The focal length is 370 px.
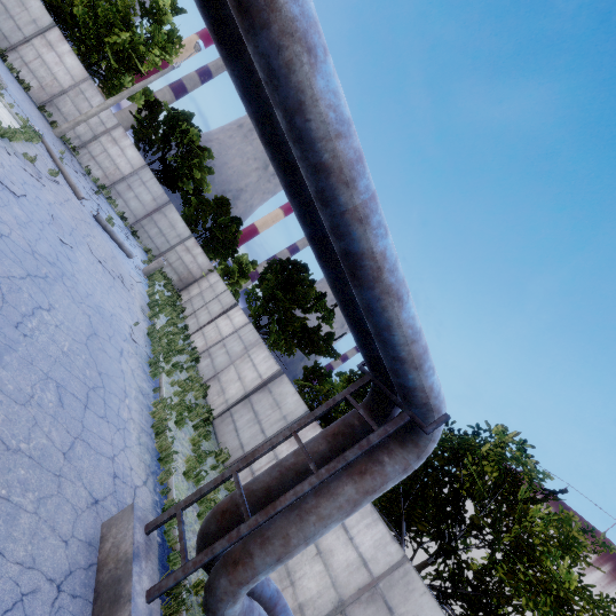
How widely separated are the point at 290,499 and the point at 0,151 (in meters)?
13.9

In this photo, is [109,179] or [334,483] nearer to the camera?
[334,483]

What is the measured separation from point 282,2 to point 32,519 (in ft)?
19.8

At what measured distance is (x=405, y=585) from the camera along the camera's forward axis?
7.92 metres

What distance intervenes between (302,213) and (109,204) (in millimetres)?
25929

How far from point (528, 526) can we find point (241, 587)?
26.6 feet

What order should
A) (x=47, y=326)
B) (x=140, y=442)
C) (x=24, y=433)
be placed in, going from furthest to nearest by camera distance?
(x=140, y=442), (x=47, y=326), (x=24, y=433)

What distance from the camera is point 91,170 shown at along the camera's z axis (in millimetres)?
24429

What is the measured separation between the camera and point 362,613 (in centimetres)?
785

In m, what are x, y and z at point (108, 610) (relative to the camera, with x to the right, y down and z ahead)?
(-2.46, 3.72, 4.18)

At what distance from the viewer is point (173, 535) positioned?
6.76 metres

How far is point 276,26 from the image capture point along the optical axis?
2746 millimetres

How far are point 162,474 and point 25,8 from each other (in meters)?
27.8

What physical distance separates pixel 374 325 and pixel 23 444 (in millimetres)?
5158

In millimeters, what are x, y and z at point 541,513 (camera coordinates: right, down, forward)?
(5776, 5145, 9304)

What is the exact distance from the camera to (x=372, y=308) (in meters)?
4.12

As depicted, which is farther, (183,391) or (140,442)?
(183,391)

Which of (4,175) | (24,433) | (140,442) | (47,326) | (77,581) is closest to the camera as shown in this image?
(77,581)

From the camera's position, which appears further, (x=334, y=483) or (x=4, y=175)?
(x=4, y=175)

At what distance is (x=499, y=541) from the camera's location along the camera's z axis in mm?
8852

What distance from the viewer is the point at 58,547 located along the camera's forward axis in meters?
4.39

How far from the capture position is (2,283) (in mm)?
6892

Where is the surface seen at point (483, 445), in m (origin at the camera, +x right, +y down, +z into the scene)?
(5.70, 4.54, 12.17)
